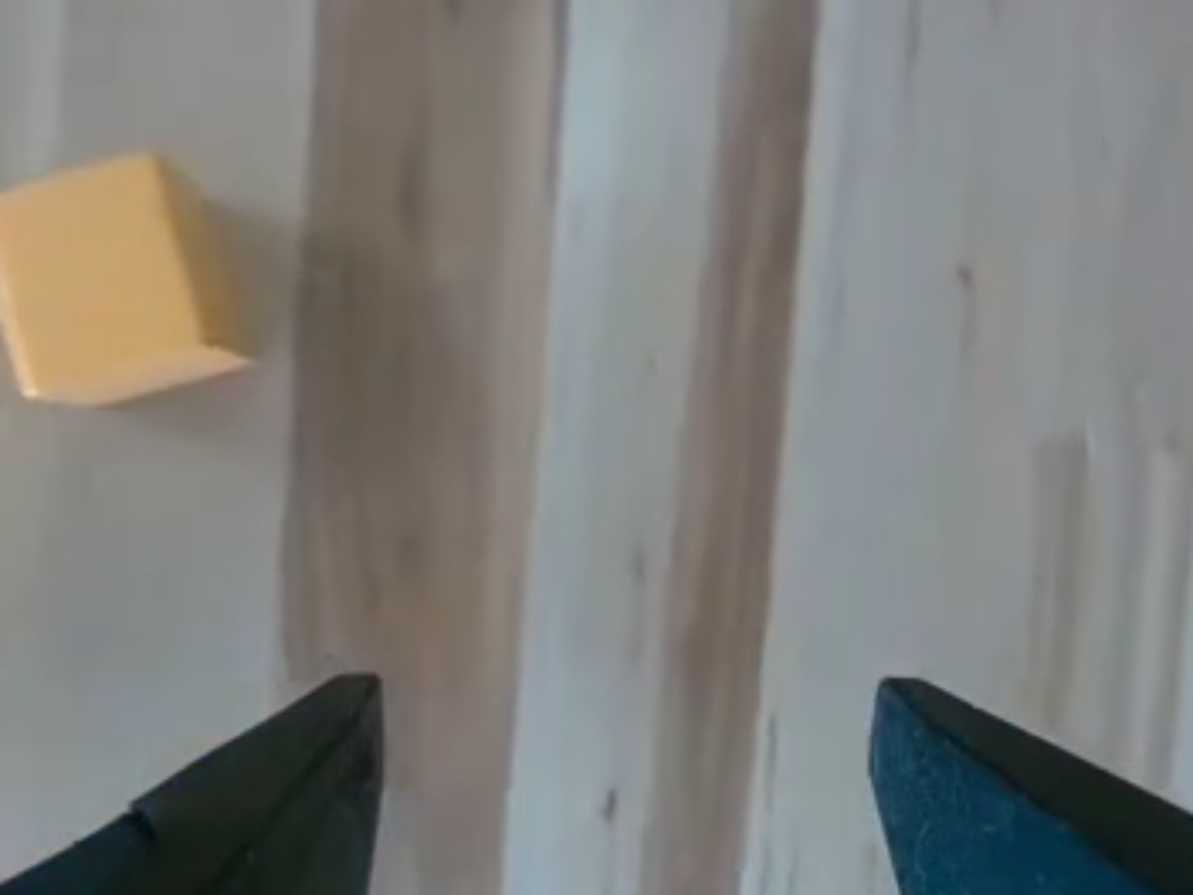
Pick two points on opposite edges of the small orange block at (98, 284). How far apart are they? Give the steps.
Real size ~ 3.3 cm
Opposite edges: (1, 311), (217, 252)
Size in pixels = sqrt((217 - 1)**2 + (311 - 252)**2) = 224 px
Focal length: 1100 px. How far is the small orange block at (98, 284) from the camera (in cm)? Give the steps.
Depth = focal length * real size / size in pixels = 1100 * 3.3 / 224 = 16.2 cm
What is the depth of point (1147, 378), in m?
0.20
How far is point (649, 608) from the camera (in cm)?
19.5
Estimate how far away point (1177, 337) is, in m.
0.20
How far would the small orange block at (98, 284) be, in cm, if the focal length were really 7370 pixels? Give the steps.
Depth = focal length * real size / size in pixels = 7370 * 3.3 / 224 = 108.6 cm
